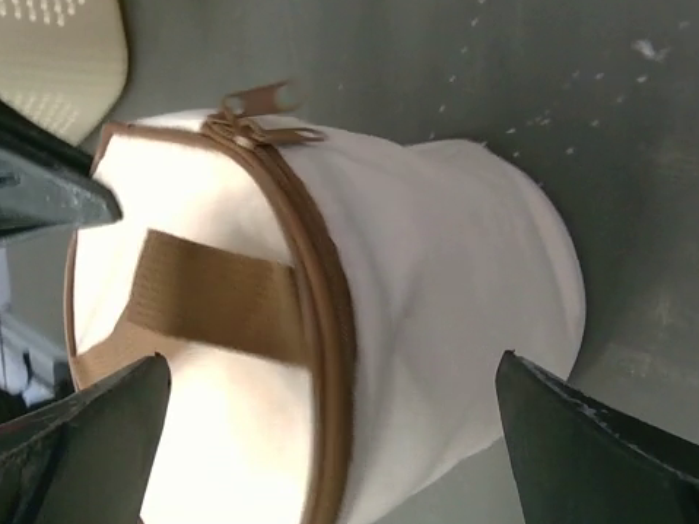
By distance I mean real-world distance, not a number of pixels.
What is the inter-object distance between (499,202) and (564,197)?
0.186 feet

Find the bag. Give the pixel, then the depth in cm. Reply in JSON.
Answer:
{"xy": [464, 254], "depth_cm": 19.3}

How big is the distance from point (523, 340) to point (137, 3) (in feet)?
1.405

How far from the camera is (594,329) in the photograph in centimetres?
26.7

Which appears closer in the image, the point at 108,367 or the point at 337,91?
the point at 108,367

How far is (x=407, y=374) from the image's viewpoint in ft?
0.534

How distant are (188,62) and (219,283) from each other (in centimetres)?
34.4

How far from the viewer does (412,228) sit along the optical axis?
0.175 meters

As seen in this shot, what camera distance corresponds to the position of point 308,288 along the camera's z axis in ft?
0.469

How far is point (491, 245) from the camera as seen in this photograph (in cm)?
21.0

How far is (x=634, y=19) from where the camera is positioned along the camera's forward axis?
0.240 m

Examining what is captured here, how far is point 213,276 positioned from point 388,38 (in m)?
0.220

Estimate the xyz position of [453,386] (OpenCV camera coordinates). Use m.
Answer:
(0.033, 0.039, 0.180)

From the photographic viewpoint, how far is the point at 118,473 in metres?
0.114

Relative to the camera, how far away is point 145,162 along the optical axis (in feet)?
0.631

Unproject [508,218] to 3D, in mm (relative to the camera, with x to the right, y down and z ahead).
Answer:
(63, -17, 228)

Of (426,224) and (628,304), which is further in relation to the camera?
(628,304)

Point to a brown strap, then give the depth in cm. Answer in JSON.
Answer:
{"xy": [216, 298], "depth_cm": 15.0}
